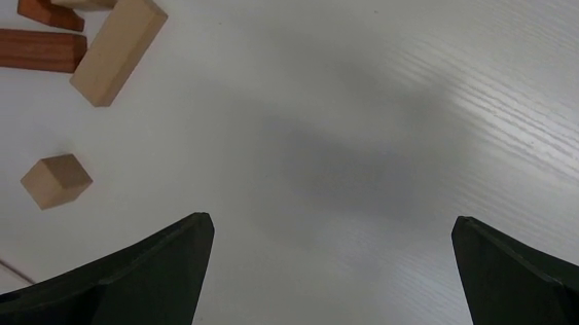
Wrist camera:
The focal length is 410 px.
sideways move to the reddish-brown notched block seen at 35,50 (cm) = left by 22.6
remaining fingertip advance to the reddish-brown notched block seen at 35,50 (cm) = 19.1
